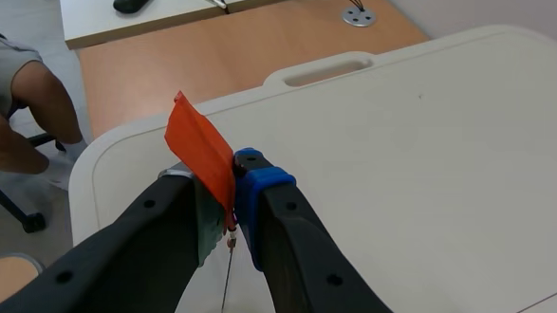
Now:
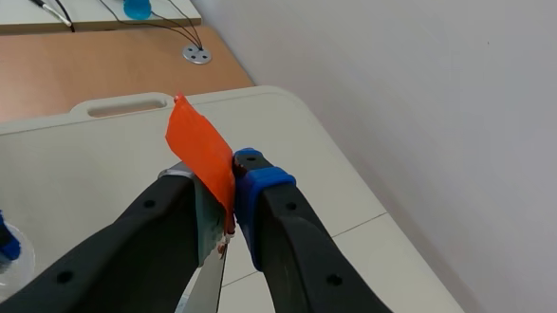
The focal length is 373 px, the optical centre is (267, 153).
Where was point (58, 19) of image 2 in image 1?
[213, 3]
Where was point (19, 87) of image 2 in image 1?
[188, 76]
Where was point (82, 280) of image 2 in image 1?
on the gripper
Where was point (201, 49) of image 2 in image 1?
[363, 10]
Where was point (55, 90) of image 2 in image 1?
[221, 74]
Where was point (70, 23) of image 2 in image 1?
[225, 5]
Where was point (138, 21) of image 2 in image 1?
out of view
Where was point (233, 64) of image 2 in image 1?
[403, 21]
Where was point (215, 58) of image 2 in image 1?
[380, 17]
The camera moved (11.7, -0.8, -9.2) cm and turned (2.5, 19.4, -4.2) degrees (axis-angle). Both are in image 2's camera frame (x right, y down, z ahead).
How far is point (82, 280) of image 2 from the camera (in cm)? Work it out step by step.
Match in image 1: it moves with the camera, so can't triangulate
Depth ≈ 6.4 cm
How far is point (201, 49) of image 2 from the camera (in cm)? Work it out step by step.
Match in image 1: (363, 10)
Lens distortion: small
With the camera's turn undone = (363, 10) rotated by (-2.5, -19.4, 4.2) degrees = (243, 35)
Parallax in x = 243 - 201 = 42 px
Pixels from centre = 243 - 267 = -24 px
Depth = (focal length · move right - pixels from centre · move ahead) / parallax = (373 · 11.7 - (-24) · (-9.2)) / 42 = (4364.1 - 220.8) / 42 = 4143.3 / 42 = 98.7 cm
